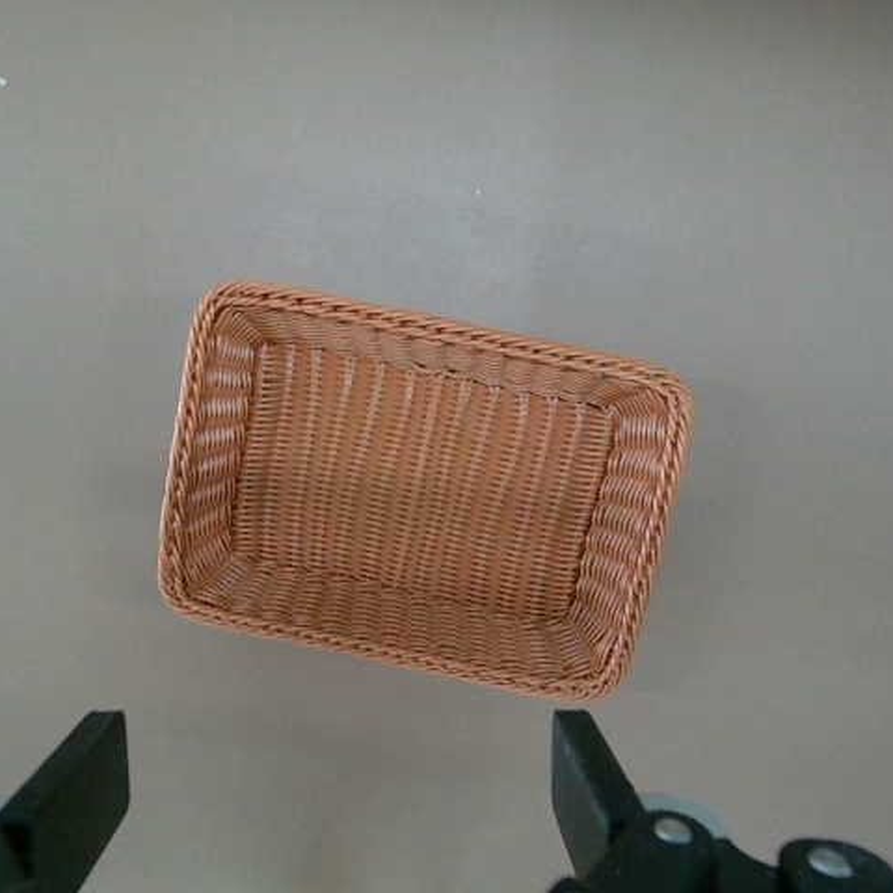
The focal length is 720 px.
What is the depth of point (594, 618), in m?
0.54
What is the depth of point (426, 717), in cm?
58.6
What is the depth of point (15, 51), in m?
0.52
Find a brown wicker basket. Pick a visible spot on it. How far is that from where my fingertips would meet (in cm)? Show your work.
Where the fingertips would meet: pixel (342, 727), depth ~ 16.4 cm
Brown wicker basket: pixel (404, 488), depth ~ 55.4 cm
Forward = object depth - fingertip depth = 55.4 - 16.4 = 39.0 cm
Right of the fingertips ~ 2.4 cm
Down from the fingertips ~ -3.6 cm
Total distance = sqrt(forward**2 + right**2 + down**2) = sqrt(39.0**2 + 2.4**2 + (-3.6)**2) = 39.2 cm
